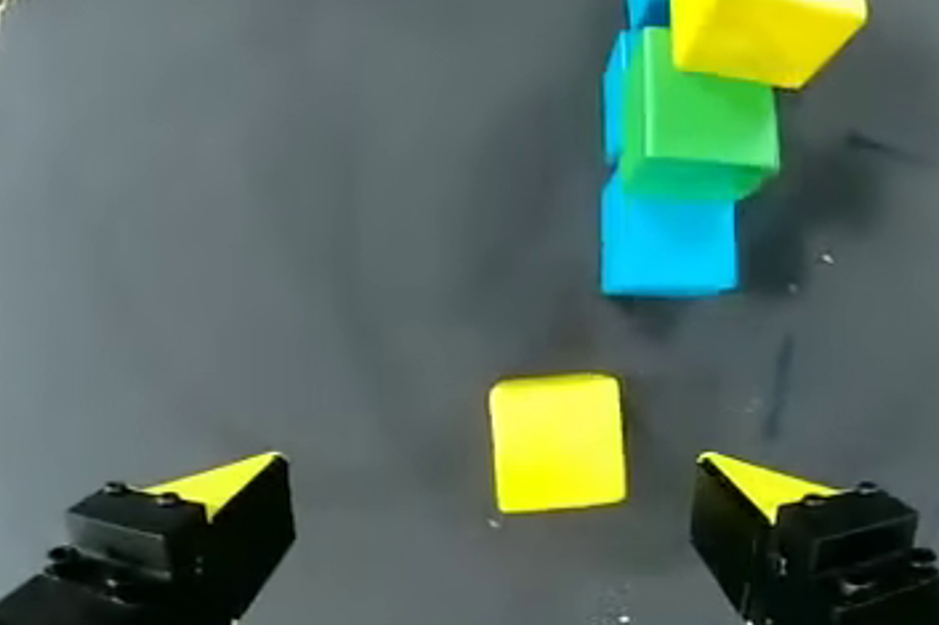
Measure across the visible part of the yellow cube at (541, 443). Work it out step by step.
Physical size ≈ 2.9 cm
Edges: (492, 447), (620, 437)
Apparent size = √((620 − 492)² + (447 − 437)²) = 128 px
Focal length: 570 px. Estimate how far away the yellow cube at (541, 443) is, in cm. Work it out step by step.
Depth = focal length × physical size ÷ apparent size = 570 × 2.9 ÷ 128 = 12.9 cm
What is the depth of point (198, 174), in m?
0.169
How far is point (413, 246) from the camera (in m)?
0.163
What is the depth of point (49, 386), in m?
0.160
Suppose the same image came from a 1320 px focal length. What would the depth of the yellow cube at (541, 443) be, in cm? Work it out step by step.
Depth = focal length × physical size ÷ apparent size = 1320 × 2.9 ÷ 128 = 29.9 cm
